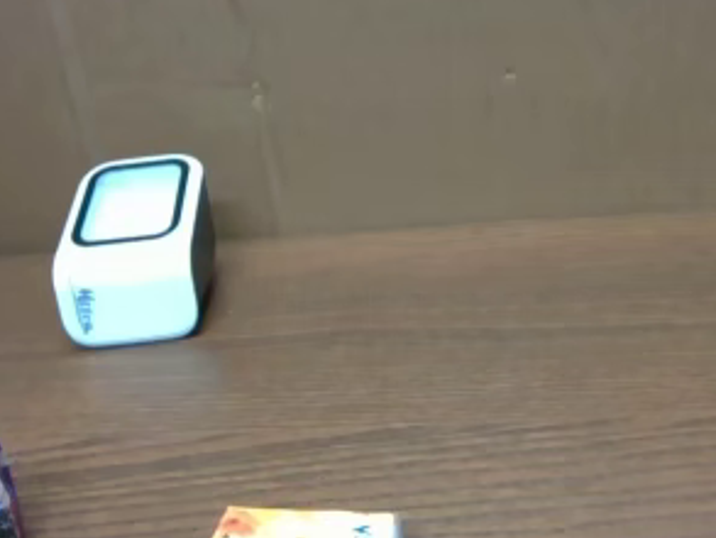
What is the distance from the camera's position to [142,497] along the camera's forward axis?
1.282ft

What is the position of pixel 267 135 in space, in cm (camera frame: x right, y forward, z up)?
(-7.0, 62.7, 10.5)

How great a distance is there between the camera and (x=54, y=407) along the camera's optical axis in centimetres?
47.4

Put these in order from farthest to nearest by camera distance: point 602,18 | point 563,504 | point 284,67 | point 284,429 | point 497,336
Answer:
1. point 284,67
2. point 602,18
3. point 497,336
4. point 284,429
5. point 563,504

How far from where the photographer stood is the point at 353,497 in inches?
14.55

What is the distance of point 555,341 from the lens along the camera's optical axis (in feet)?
1.521

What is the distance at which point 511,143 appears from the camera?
1.981ft

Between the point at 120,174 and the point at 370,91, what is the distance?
0.192 meters

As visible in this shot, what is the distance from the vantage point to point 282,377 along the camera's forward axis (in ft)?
1.544

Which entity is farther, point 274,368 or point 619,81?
point 619,81

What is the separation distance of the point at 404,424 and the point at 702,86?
34.9 cm

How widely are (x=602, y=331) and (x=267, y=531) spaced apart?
24.5 centimetres

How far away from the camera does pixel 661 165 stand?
59.7 centimetres

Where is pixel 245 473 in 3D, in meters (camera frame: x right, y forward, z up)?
(-0.055, 0.397, -0.101)

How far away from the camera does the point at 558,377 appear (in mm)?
430

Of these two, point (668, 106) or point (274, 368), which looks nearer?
point (274, 368)

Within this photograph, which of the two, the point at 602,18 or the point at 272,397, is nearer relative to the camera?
the point at 272,397

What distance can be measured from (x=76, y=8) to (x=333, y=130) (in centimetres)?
21.2

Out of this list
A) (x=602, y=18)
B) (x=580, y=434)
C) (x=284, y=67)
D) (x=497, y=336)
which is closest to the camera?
(x=580, y=434)

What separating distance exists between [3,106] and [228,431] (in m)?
0.375

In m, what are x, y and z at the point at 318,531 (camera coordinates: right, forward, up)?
(-0.015, 0.313, -0.103)

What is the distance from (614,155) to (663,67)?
7.3cm

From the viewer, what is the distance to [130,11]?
0.597 metres
